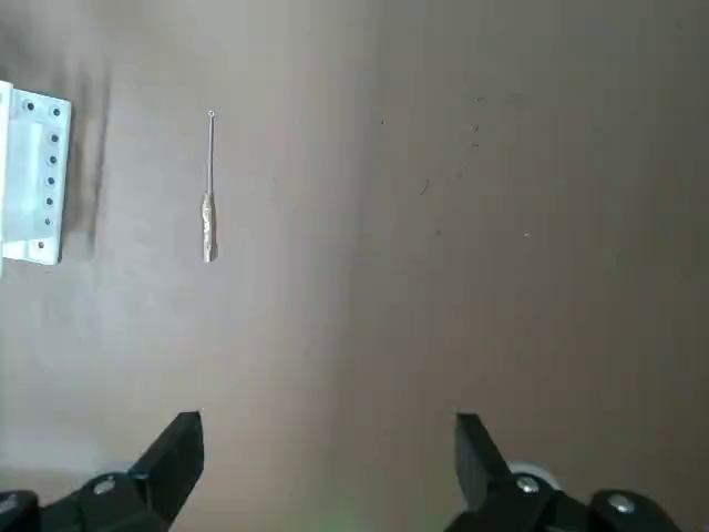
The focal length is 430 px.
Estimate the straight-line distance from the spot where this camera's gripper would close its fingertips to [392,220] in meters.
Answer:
0.422

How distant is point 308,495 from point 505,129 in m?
0.580

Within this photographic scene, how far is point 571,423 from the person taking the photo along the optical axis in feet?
1.948

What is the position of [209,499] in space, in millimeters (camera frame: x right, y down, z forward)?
(-220, 349, 641)

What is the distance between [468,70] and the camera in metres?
0.521

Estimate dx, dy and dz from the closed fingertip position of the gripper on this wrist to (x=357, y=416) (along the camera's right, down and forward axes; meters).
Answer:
(0.010, 0.155, 0.451)

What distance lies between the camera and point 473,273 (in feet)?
1.851

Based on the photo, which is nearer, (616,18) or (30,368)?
(616,18)

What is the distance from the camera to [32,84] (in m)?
0.548

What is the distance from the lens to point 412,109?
1.746 ft

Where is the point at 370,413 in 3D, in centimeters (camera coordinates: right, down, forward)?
(2.1, 20.6, 60.5)

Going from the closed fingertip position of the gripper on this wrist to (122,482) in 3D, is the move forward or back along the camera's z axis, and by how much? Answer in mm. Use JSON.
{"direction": "back", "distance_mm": 58}

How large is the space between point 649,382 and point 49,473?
34.70 inches

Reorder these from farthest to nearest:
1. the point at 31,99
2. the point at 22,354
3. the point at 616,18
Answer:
the point at 22,354 → the point at 31,99 → the point at 616,18

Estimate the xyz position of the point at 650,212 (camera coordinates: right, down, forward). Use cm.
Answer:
(37.4, -7.1, 54.0)

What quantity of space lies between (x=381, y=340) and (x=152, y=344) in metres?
0.323

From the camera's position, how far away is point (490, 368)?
585 mm

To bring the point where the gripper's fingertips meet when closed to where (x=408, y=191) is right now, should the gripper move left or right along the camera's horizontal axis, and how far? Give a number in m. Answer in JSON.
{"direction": "right", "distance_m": 0.075}

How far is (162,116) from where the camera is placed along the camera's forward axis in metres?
0.548

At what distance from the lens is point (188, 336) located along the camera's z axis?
0.598 m

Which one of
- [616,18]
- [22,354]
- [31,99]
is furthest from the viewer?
[22,354]

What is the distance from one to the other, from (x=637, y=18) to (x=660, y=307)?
358 mm

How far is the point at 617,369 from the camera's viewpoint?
0.578 meters

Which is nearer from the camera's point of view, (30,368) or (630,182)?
(630,182)

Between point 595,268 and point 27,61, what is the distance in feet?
2.550

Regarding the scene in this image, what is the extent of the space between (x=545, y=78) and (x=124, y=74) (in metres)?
0.526

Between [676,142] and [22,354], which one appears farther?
[22,354]
